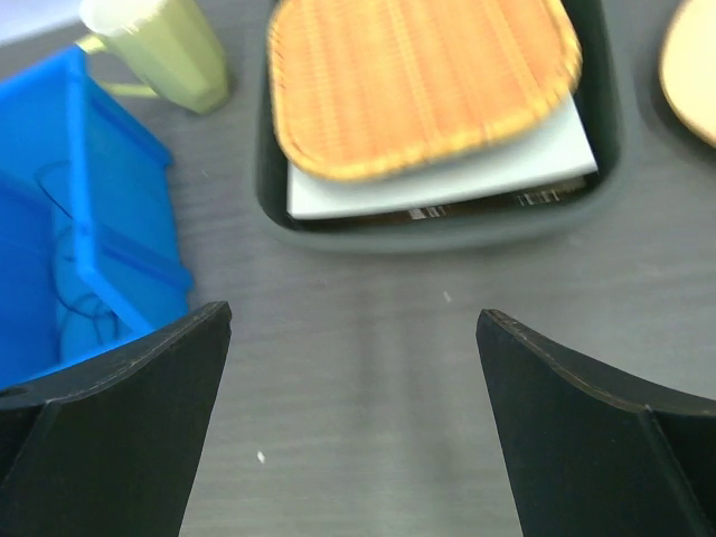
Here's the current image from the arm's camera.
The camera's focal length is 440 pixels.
How far does pixel x=167, y=410 lie from the point of view of this shot, in m? -> about 0.103 meters
Distance between pixel x=71, y=73 and pixel x=339, y=55 please
[m] -> about 0.202 meters
What is the distance between the camera and pixel x=538, y=74, in m? -> about 0.262 meters
